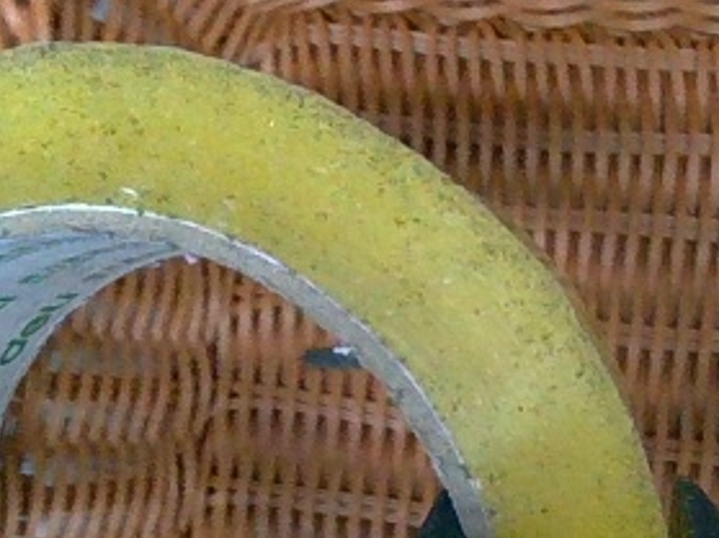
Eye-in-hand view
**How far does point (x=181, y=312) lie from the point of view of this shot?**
228 mm.

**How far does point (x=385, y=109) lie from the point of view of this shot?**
241 mm.

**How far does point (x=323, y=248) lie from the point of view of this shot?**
88 mm.

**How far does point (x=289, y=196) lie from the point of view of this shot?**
88 mm.

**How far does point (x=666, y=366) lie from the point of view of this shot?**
221 mm.

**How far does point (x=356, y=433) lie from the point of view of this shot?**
226 mm.

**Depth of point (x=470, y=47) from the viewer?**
240 mm.

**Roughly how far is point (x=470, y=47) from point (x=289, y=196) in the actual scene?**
162 mm.

